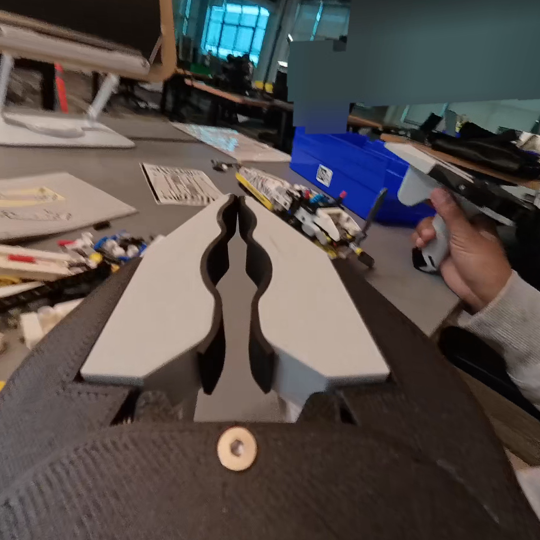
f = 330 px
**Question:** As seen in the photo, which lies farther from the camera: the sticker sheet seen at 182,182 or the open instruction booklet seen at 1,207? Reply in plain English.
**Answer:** The farther one is the sticker sheet.

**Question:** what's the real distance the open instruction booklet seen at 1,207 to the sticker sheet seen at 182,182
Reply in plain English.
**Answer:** About 23.5 cm.

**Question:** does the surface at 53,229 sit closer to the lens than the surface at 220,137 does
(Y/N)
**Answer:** Y.

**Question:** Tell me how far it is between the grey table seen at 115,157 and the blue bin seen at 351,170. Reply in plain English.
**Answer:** Estimated: 38.7 cm.

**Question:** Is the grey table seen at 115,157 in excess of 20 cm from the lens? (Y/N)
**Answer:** Y.

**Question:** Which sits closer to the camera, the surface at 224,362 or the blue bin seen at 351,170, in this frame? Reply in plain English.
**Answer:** The surface at 224,362 is closer.

